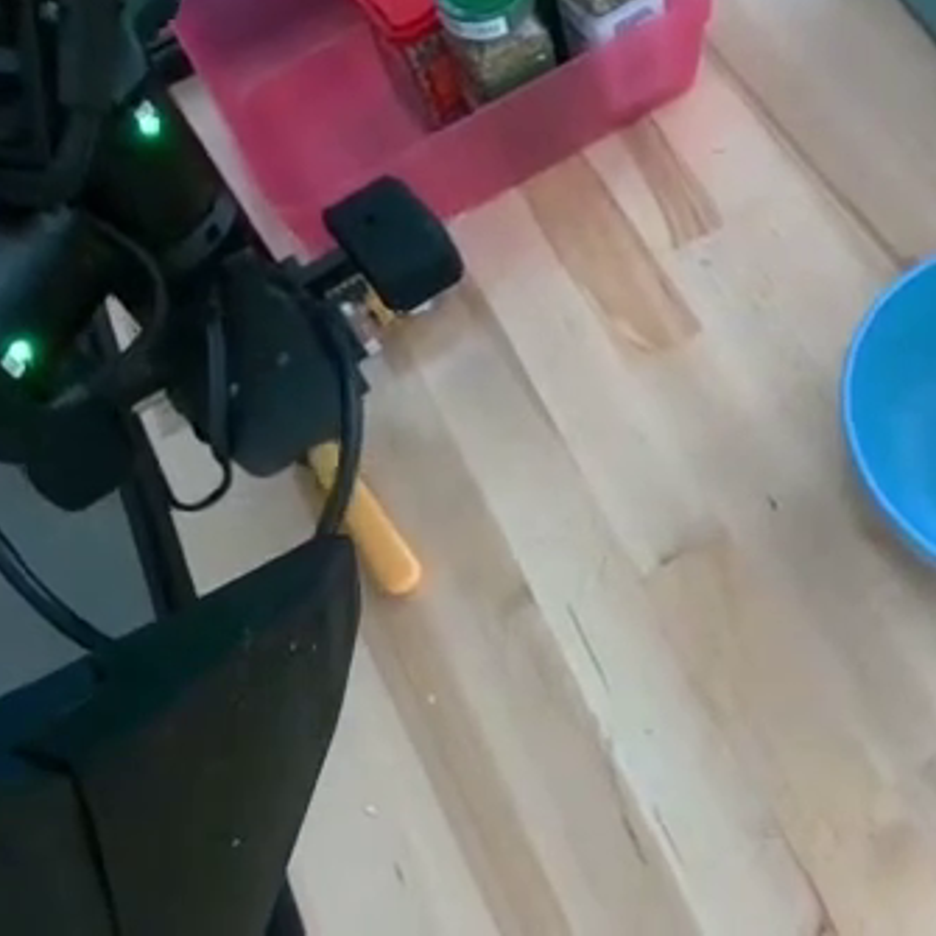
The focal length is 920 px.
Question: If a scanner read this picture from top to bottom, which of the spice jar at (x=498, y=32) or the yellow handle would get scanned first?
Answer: The spice jar.

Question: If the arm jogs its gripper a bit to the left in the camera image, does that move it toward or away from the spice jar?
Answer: Toward.

